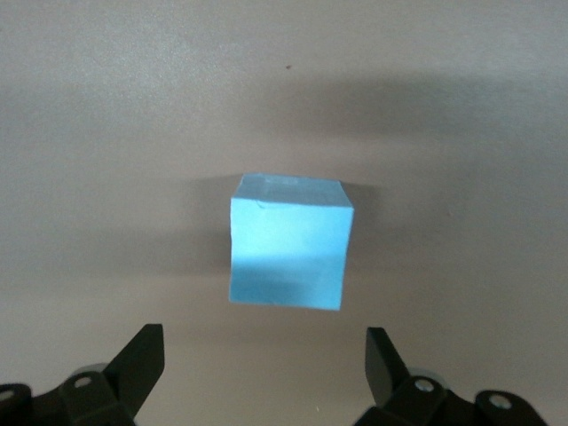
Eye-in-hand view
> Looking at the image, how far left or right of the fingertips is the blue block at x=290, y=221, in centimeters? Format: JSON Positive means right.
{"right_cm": 1.2}
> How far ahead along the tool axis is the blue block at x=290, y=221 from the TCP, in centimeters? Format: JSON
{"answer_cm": 0.7}
